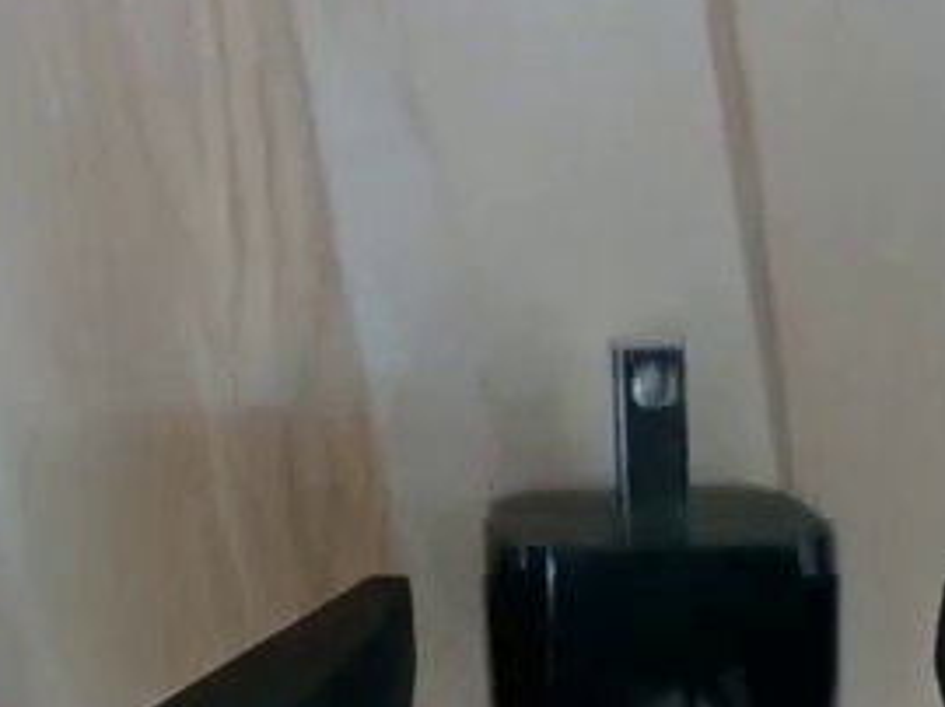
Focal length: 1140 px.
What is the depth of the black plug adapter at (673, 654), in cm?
10.2
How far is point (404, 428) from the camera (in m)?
0.13
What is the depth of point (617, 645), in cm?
9.7
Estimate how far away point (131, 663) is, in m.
0.13
